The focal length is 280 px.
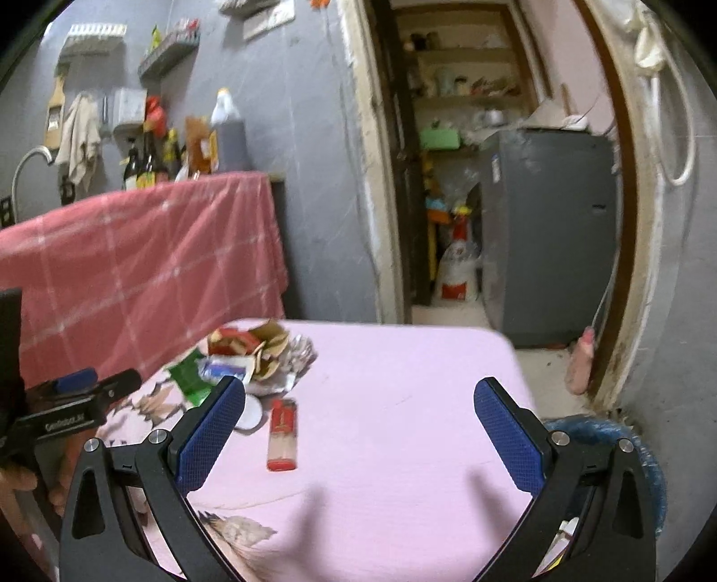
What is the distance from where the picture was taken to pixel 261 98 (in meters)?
0.55

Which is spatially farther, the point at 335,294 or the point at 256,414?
the point at 335,294

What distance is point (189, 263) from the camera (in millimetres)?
382

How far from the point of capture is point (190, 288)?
387 mm

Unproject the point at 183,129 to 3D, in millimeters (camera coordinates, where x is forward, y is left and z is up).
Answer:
(645, 564, 555)

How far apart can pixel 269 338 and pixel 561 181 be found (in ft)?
3.25

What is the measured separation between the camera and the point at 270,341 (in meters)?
0.27

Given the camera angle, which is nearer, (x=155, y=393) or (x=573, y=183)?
(x=155, y=393)

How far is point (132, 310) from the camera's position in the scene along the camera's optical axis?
286 mm

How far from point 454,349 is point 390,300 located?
1.267ft

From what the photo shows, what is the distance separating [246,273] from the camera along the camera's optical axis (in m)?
0.52

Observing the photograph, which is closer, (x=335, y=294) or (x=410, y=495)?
(x=410, y=495)

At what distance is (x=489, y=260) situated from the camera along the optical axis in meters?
1.14

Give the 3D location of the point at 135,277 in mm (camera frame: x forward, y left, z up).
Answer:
(289, 302, 29)

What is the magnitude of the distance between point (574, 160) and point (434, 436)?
1.00 meters

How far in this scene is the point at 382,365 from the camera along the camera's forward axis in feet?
0.96

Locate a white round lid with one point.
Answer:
(249, 411)

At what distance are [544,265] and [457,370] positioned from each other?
2.670 feet
